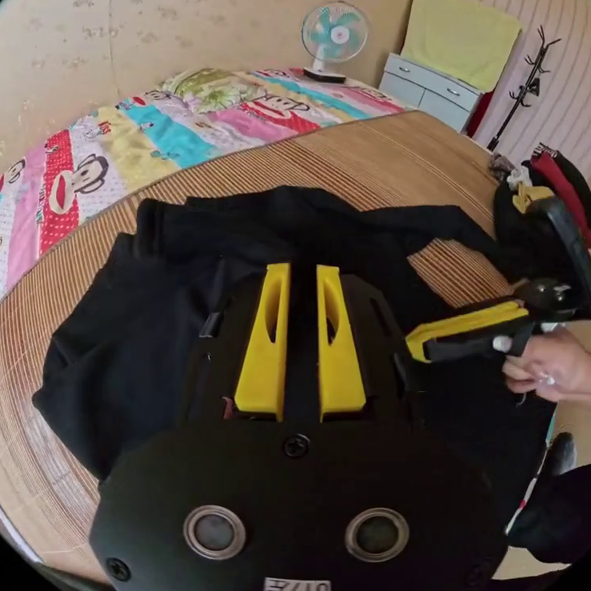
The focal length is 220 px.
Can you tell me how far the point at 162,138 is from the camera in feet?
1.40

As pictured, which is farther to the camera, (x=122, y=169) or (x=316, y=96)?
(x=316, y=96)

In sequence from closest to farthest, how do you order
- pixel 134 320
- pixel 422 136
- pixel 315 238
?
pixel 134 320 → pixel 315 238 → pixel 422 136

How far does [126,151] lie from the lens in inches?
15.16

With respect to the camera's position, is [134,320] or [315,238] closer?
[134,320]

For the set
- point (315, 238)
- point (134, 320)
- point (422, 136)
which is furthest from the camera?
point (422, 136)

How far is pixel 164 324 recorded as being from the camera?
0.21m

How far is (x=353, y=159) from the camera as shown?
0.45 meters

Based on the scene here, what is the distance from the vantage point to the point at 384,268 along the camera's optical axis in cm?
28.5

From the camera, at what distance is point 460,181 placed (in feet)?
1.61

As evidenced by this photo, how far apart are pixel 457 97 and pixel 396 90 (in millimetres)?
551

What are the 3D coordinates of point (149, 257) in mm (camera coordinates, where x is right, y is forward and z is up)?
(-170, 229, 41)

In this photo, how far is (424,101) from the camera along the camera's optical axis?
4.045 feet

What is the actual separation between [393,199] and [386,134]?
1.205ft

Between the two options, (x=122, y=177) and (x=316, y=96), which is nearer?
(x=122, y=177)

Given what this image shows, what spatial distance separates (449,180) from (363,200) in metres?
0.35

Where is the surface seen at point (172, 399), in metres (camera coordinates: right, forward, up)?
(-0.112, 0.177, -0.096)

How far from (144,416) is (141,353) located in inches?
2.38

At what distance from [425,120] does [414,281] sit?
0.98m

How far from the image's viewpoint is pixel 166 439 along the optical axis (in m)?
0.05

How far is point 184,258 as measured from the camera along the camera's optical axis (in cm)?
23.7

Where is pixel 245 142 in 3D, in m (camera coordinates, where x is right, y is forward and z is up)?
(-0.123, 0.442, 0.352)

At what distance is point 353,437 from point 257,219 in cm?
27.6
